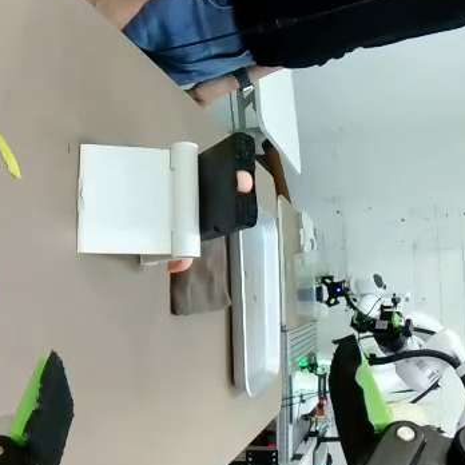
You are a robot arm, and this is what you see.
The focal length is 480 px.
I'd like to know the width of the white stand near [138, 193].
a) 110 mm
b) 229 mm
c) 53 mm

a

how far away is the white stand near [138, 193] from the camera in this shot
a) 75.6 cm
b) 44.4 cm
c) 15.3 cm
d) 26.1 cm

b

